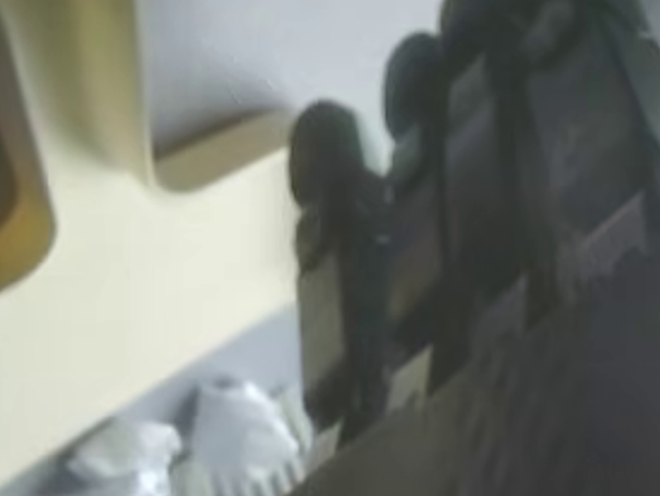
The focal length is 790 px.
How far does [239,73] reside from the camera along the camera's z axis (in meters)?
0.22

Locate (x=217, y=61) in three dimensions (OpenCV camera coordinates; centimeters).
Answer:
(-2.9, -4.9, 21.3)

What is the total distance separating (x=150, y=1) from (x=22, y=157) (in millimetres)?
46

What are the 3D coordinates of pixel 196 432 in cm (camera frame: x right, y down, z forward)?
(-5.0, 7.0, 30.6)

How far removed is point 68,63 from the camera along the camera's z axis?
17.5cm

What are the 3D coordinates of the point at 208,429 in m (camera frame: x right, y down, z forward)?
(-0.045, 0.069, 0.304)

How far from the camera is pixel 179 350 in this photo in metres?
0.27

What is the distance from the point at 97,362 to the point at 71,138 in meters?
0.08

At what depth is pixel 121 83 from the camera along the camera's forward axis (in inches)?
6.97

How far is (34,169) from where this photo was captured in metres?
0.18

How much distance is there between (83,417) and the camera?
255mm

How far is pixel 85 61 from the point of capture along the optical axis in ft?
0.58

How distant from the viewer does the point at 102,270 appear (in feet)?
0.73

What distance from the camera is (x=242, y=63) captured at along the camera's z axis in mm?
220
